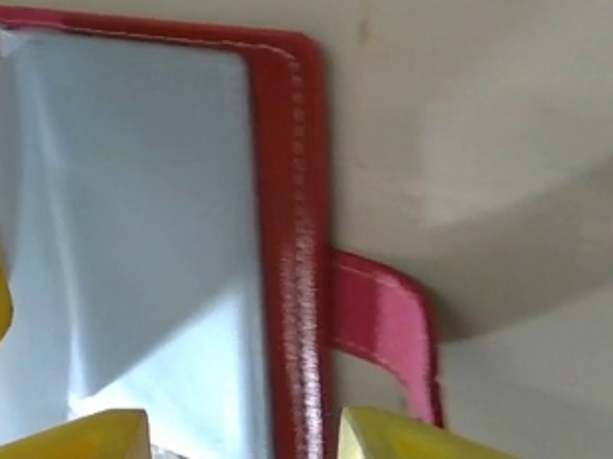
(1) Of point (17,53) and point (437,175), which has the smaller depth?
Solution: point (437,175)
